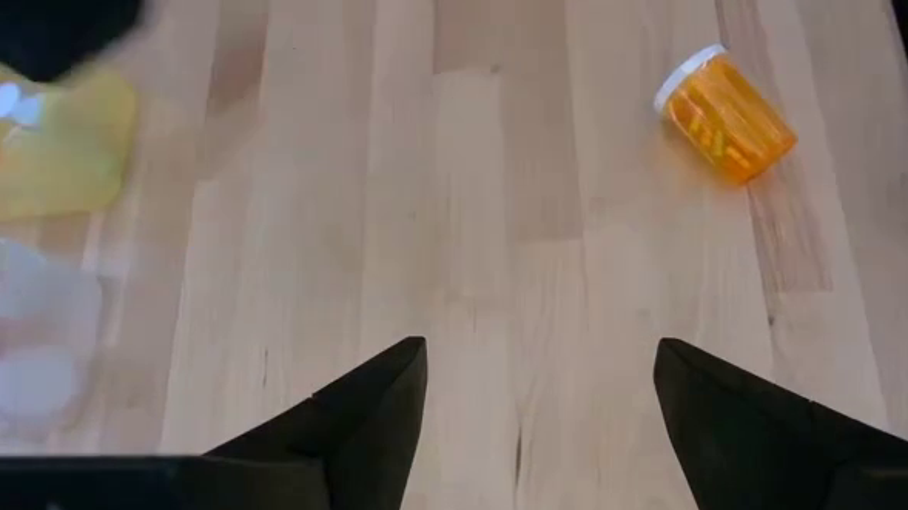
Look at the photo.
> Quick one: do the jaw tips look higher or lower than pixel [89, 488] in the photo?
higher
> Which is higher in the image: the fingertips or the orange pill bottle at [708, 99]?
the orange pill bottle at [708, 99]
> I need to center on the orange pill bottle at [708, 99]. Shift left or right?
right
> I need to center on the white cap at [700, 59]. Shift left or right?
right
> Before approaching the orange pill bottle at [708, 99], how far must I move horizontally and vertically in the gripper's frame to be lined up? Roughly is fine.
right: 10 cm; up: 6 cm
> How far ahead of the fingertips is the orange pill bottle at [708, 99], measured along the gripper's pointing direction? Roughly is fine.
19 cm
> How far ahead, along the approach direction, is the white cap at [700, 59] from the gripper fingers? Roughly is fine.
19 cm
